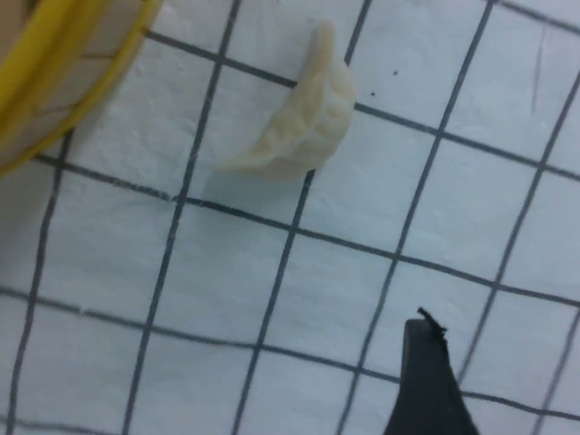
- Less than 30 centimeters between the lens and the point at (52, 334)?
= Yep
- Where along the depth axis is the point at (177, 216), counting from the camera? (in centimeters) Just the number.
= 19.5
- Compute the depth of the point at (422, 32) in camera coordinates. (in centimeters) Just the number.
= 18.6
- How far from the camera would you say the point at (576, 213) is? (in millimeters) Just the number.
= 199
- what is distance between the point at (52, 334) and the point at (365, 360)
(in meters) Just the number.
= 0.115
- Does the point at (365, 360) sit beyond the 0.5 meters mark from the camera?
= Nope
